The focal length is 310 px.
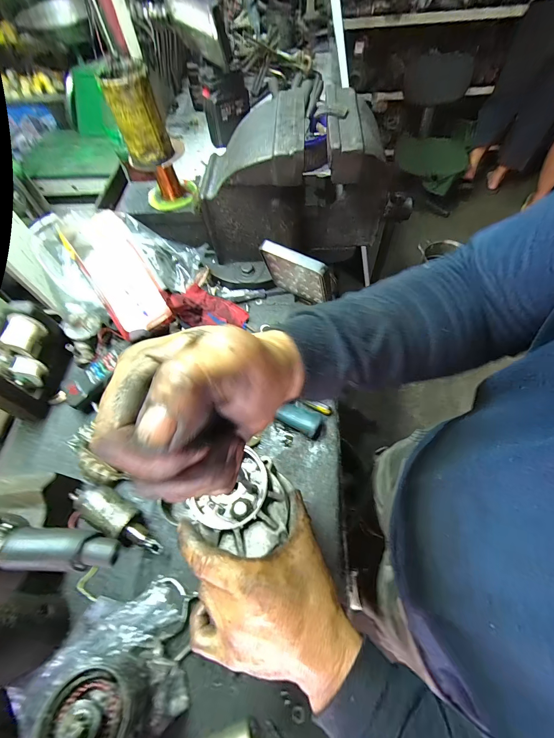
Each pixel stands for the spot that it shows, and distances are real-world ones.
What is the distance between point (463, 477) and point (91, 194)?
1.377 meters

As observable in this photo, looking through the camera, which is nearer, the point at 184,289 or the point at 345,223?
the point at 345,223

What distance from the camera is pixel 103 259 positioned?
21.69 inches

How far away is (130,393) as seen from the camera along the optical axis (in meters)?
0.129

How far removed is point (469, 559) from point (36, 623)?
0.476m

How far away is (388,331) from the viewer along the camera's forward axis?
22.9 centimetres

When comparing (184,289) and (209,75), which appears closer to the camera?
(184,289)

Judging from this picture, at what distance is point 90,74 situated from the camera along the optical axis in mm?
972

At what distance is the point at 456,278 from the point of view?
0.839ft

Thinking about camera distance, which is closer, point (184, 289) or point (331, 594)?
point (331, 594)

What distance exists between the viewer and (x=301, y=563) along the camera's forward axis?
0.262 meters

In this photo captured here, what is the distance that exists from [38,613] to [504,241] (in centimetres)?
62.3

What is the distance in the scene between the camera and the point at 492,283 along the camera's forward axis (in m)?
0.238

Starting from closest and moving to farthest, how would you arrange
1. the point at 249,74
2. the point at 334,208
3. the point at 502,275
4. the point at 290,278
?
the point at 502,275 → the point at 290,278 → the point at 334,208 → the point at 249,74

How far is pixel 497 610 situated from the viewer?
19.5cm

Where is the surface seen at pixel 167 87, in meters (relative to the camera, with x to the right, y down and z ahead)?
(-0.331, -0.854, 0.932)

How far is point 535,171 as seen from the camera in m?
1.936

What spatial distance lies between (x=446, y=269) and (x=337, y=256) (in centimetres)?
44.8

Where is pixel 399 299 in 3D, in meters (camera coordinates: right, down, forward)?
(0.098, -0.055, 0.246)

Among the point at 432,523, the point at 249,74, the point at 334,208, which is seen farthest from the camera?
the point at 249,74

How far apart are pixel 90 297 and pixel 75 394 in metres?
0.187

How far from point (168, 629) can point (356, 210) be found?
0.730 meters

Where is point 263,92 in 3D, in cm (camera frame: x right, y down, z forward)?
(-4.5, -94.9, 105.6)
